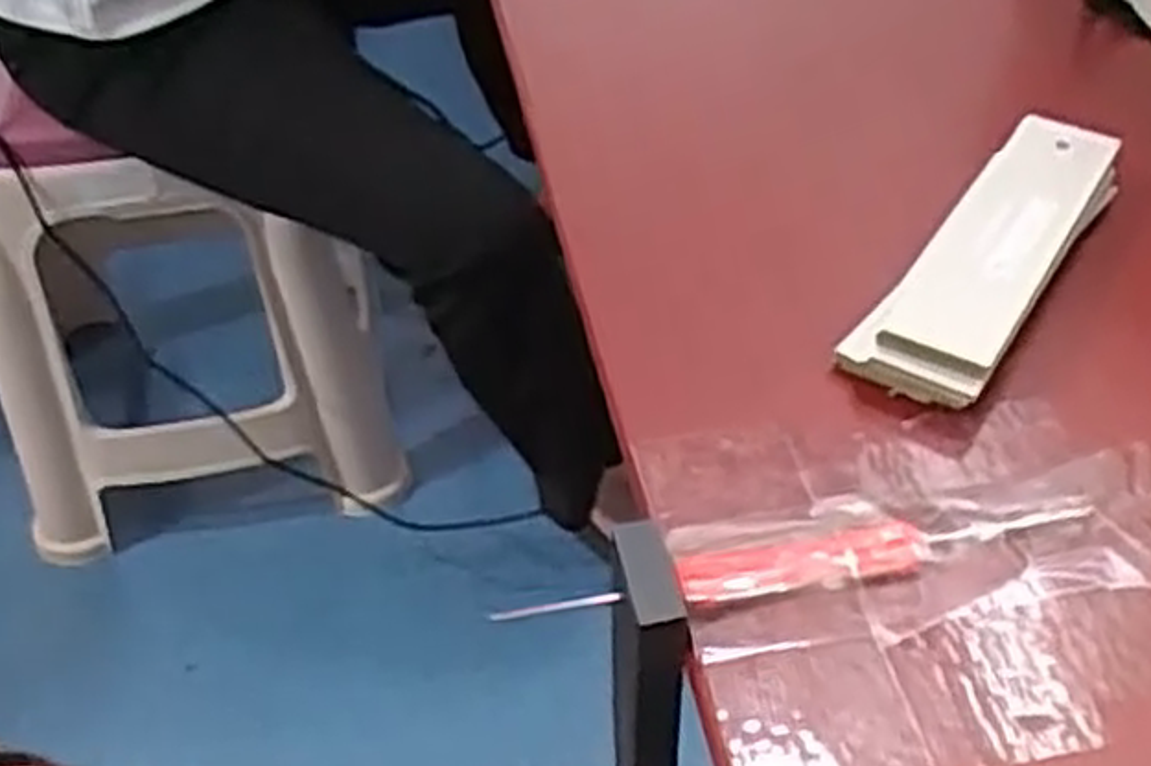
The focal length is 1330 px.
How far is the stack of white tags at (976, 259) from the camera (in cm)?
40.6
